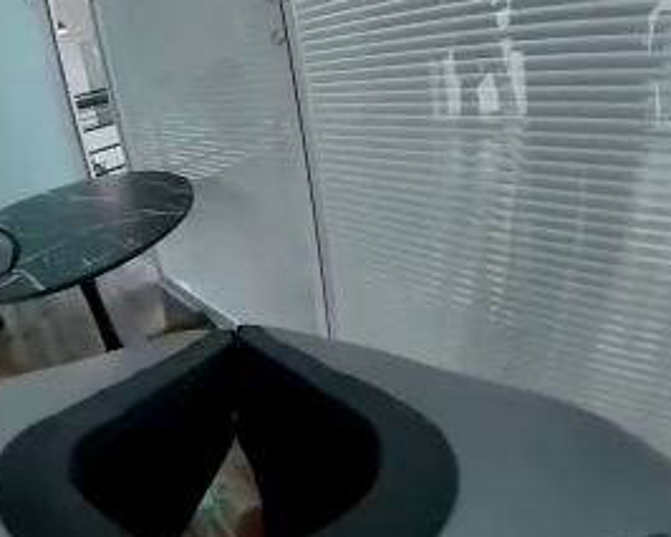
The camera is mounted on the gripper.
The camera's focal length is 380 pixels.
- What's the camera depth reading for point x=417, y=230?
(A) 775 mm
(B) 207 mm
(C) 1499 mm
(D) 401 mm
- A
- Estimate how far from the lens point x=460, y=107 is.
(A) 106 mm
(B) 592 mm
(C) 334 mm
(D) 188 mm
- B
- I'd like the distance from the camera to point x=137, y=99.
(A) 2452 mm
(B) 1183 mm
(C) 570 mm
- B
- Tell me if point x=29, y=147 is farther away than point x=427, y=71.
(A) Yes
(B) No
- A
